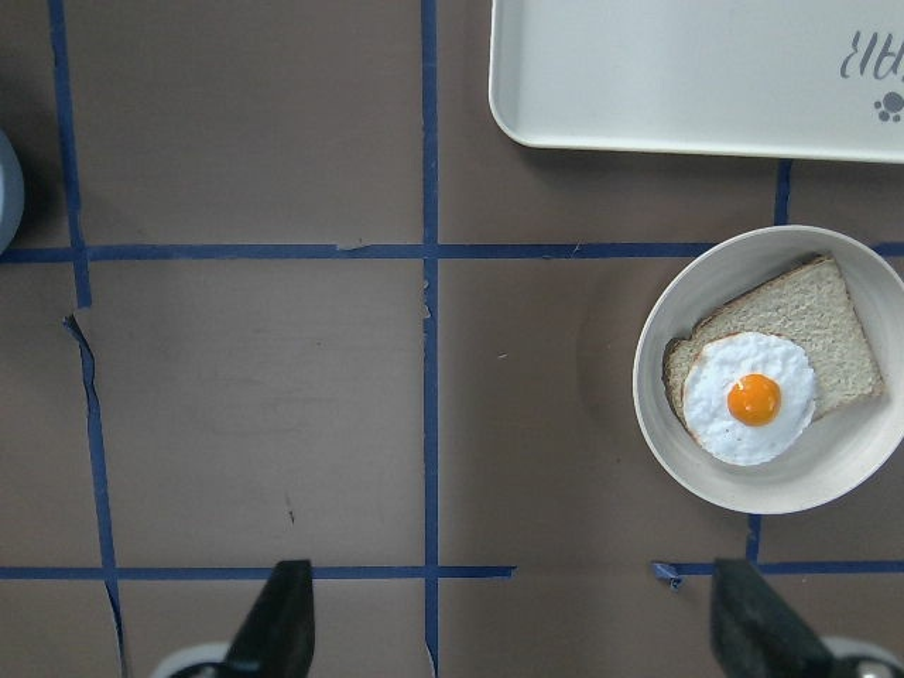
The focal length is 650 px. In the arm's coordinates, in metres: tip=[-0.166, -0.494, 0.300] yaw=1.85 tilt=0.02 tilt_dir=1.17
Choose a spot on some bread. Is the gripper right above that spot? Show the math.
Bread: pixel (805, 304)
Spot straight below the gripper: (469, 368)
Gap right in the picture ~ 0.226 m
Gap up in the picture ~ 0.041 m
Picture right, in the arm's axes = (cos(yaw), sin(yaw)) = (cos(1.85), sin(1.85)) = (-0.276, 0.961)
Picture up, in the arm's axes = (-sin(yaw), cos(yaw)) = (-0.961, -0.276)
Move = gap right * picture right + gap up * picture up = 0.226 * (-0.276, 0.961) + 0.041 * (-0.961, -0.276) = (-0.102, 0.206) m
Goal = tip + move = (-0.166, -0.494) + (-0.102, 0.206) = (-0.268, -0.288) m
Distance to move = sqrt((-0.102)**2 + 0.206**2) = 0.230 m
Lined up (within 0.02 m)? 0.230 >= 0.02, so no
